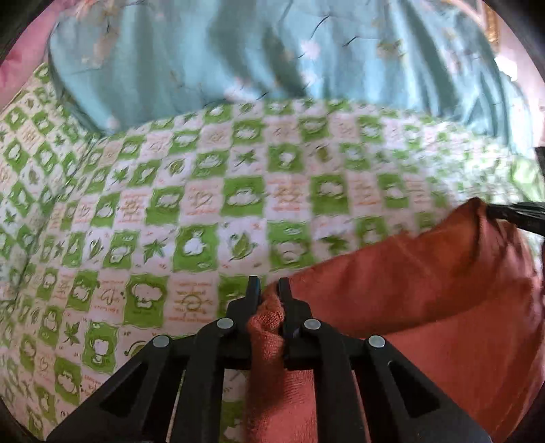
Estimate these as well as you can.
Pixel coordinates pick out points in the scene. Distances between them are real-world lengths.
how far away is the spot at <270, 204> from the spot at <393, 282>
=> Roughly 120 mm in a straight line.
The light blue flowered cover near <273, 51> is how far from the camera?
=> 197 mm or so.
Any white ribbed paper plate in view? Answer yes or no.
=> no
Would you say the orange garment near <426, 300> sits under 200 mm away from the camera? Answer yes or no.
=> yes
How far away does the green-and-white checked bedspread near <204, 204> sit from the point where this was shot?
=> 186 mm from the camera.
